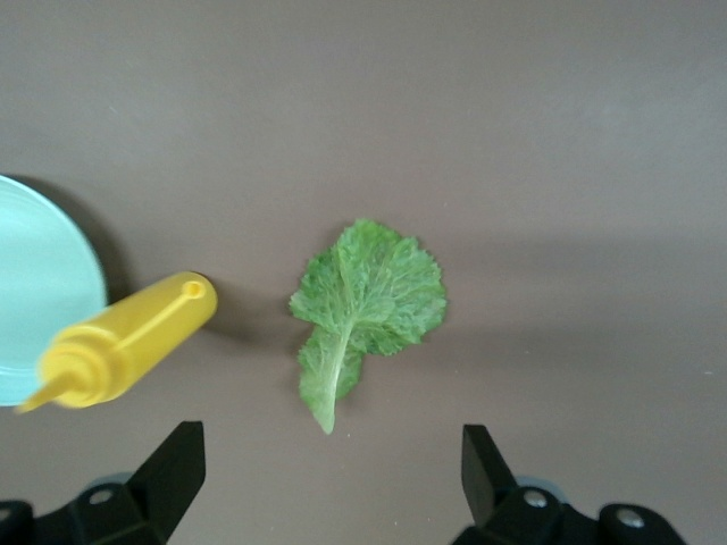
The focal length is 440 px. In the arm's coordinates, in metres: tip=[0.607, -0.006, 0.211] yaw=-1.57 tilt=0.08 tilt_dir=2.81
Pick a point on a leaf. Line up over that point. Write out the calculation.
Leaf: pixel (372, 294)
Where the gripper would land: (356, 302)
Error right in the picture: about 0.012 m
Error up in the picture: about 0.006 m
Picture right, in the arm's axes = (cos(yaw), sin(yaw)) = (cos(-1.57), sin(-1.57)) = (0.001, -1.000)
Picture up, in the arm's axes = (-sin(yaw), cos(yaw)) = (1.000, 0.001)
Move = error right * picture right + error up * picture up = 0.012 * (0.001, -1.000) + 0.006 * (1.000, 0.001) = (0.006, -0.012) m
New position = tip + move = (0.607, -0.006) + (0.006, -0.012) = (0.613, -0.018) m
Length of the move = sqrt(0.006^2 + (-0.012)^2) = 0.013 m
Already lined up (within 0.02 m)? 0.013 < 0.02, so yes
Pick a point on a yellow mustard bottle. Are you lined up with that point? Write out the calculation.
Yellow mustard bottle: pixel (99, 357)
Where the gripper would land: (356, 302)
Error right in the picture: about -0.129 m
Error up in the picture: about 0.005 m, after correcting for the viewing angle (in raw pixels, the point is below the landing spot)
Picture right, in the arm's axes = (cos(yaw), sin(yaw)) = (cos(-1.57), sin(-1.57)) = (0.001, -1.000)
Picture up, in the arm's axes = (-sin(yaw), cos(yaw)) = (1.000, 0.001)
Move = error right * picture right + error up * picture up = -0.129 * (0.001, -1.000) + 0.005 * (1.000, 0.001) = (0.005, 0.129) m
New position = tip + move = (0.607, -0.006) + (0.005, 0.129) = (0.612, 0.123) m
Length of the move = sqrt(0.005^2 + 0.129^2) = 0.129 m
Lined up (within 0.02 m)? 0.129 >= 0.02, so no
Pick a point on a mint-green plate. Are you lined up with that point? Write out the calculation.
Mint-green plate: pixel (51, 275)
Where the gripper would land: (356, 302)
Error right in the picture: about -0.255 m
Error up in the picture: about 0.022 m
Picture right, in the arm's axes = (cos(yaw), sin(yaw)) = (cos(-1.57), sin(-1.57)) = (0.001, -1.000)
Picture up, in the arm's axes = (-sin(yaw), cos(yaw)) = (1.000, 0.001)
Move = error right * picture right + error up * picture up = -0.255 * (0.001, -1.000) + 0.022 * (1.000, 0.001) = (0.022, 0.255) m
New position = tip + move = (0.607, -0.006) + (0.022, 0.255) = (0.629, 0.249) m
Length of the move = sqrt(0.022^2 + 0.255^2) = 0.256 m
Lined up (within 0.02 m)? 0.256 >= 0.02, so no
